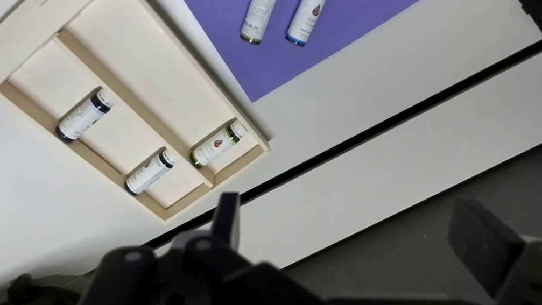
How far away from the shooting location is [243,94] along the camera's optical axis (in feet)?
1.562

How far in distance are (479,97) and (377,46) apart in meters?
0.174

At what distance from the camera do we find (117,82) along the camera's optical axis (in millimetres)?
440

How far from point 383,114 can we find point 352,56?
3.80 inches

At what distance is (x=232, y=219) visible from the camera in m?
0.134

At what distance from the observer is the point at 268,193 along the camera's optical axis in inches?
22.03

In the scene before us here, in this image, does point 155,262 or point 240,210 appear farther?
point 240,210

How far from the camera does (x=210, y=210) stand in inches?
21.99

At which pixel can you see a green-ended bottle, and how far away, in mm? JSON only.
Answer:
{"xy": [219, 145], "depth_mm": 480}

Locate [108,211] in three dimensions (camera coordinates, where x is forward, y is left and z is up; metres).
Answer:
(0.529, 0.218, -0.079)

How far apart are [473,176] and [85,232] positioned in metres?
0.584

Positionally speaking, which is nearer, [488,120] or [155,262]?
[155,262]

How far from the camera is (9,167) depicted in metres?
0.474

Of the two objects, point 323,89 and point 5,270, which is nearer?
point 323,89

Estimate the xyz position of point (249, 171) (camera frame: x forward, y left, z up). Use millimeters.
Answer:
(534, 29, -26)

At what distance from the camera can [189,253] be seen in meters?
0.111

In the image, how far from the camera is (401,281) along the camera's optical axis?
592 mm

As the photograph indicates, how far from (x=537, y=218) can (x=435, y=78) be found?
269 millimetres
